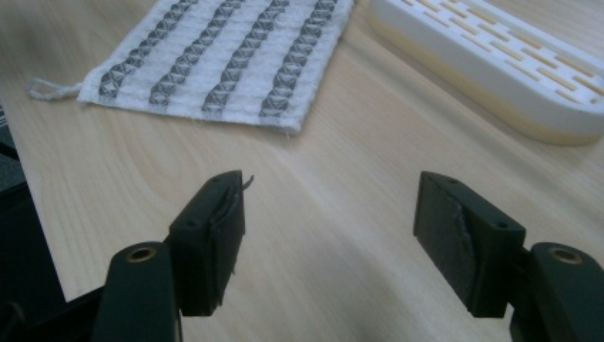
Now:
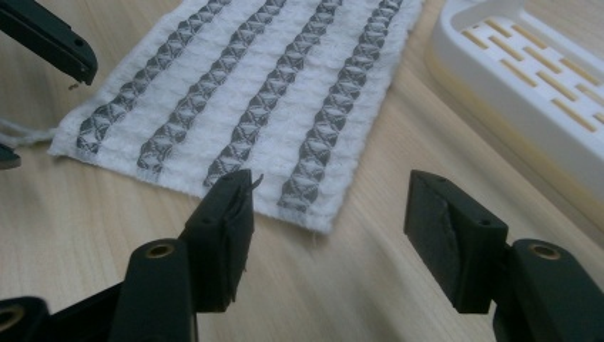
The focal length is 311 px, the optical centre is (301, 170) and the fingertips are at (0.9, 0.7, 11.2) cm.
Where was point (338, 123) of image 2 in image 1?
[301, 62]
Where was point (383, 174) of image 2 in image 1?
[338, 96]
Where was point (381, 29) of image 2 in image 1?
out of view
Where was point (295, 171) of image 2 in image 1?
[270, 94]
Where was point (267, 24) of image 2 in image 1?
[242, 2]
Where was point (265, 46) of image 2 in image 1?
[242, 17]
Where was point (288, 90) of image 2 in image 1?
[262, 44]
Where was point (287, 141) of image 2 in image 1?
[263, 77]
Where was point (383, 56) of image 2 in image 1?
[334, 16]
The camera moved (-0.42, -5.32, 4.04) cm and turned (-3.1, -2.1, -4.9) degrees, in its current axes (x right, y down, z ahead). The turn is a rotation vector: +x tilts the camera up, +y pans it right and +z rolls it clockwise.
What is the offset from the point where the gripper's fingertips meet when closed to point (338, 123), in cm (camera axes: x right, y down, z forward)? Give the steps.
Same point in image 1: (301, 62)
Lens distortion: small
Corrected for the turn = (301, 62) rotated by (3.1, 2.1, 4.9) degrees = (323, 44)
Disparity in y = 44 − 123 = -79 px
Pixels from centre = 44 − 170 = -126 px
Depth = (focal length × move down − pixels from centre × move ahead) ÷ disparity = (311 × (-5.32) − (-126) × 4.04) ÷ (-79) = (-1654.52 − (-509.04)) ÷ (-79) = -1145.48 ÷ (-79) = 14.5 cm
Right of the camera = (x − centre x) × depth ÷ focal length = (338 − 301) × 14.5 ÷ 311 = 1.7 cm
Down from the camera = (y − centre y) × depth ÷ focal length = (123 − 170) × 14.5 ÷ 311 = -2.2 cm
From the fingertips = (right, down, depth) − fingertips = (1.7, -2.2, 14.5) − (0.9, 0.7, 11.2) = (0.8, -2.9, 3.3) cm
Between the fingers? no
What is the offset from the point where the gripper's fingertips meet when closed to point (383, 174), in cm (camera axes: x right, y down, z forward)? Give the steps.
Same point in image 1: (338, 96)
Lens distortion: small
Corrected for the turn = (338, 96) rotated by (3.1, 2.1, 4.9) degrees = (357, 82)
Disparity in y = 82 − 174 = -92 px
Pixels from centre = 82 − 170 = -88 px
Depth = (focal length × move down − pixels from centre × move ahead) ÷ disparity = (311 × (-5.32) − (-88) × 4.04) ÷ (-92) = (-1654.52 − (-355.52)) ÷ (-92) = -1299 ÷ (-92) = 14.1 cm
Right of the camera = (x − centre x) × depth ÷ focal length = (383 − 301) × 14.1 ÷ 311 = 3.7 cm
Down from the camera = (y − centre y) × depth ÷ focal length = (174 − 170) × 14.1 ÷ 311 = 0.2 cm
From the fingertips = (right, down, depth) − fingertips = (3.7, 0.2, 14.1) − (0.9, 0.7, 11.2) = (2.8, -0.5, 2.9) cm
Between the fingers? no
